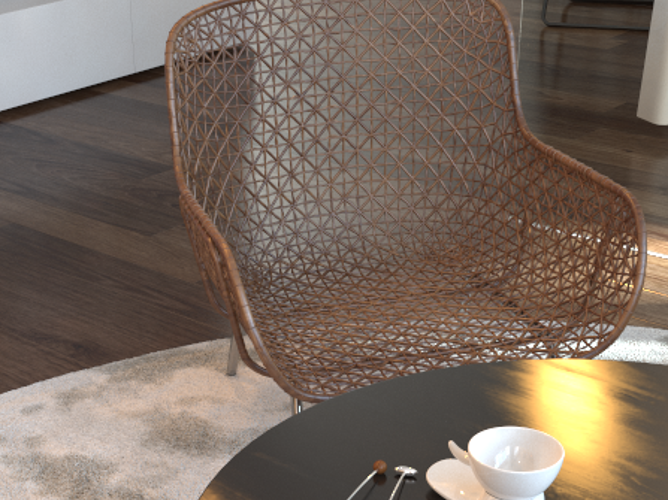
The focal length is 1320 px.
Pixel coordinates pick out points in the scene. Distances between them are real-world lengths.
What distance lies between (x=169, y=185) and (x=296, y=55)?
154cm

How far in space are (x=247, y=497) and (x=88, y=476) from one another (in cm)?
100

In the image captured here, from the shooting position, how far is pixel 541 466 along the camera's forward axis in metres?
1.32

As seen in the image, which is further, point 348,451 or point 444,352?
point 444,352

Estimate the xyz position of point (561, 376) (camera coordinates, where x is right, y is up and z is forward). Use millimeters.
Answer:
(266, -151, 1588)

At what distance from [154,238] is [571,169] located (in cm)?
128

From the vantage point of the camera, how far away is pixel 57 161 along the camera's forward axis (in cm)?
399

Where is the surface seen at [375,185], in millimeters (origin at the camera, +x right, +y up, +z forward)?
(112, 172, 3738)

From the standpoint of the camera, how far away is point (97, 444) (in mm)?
2366

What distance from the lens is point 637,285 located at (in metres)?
2.22

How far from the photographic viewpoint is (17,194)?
3.71 metres

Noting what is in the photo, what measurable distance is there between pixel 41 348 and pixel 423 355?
3.00 feet

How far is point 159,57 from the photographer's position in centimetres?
497

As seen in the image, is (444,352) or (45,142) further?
(45,142)

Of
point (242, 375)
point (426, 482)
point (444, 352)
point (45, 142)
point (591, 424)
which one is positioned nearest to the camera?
point (426, 482)

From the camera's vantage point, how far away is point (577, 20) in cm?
321

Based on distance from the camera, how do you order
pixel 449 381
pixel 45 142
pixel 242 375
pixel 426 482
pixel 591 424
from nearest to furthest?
pixel 426 482 → pixel 591 424 → pixel 449 381 → pixel 242 375 → pixel 45 142

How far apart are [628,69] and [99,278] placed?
130 centimetres

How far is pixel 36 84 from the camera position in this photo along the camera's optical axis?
4.54 meters

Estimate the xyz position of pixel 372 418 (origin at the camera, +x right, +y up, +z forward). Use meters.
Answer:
(0.04, -0.19, 1.49)

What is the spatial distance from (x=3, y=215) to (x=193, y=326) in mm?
931

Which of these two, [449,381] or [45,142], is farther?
[45,142]

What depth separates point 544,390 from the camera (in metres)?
1.56
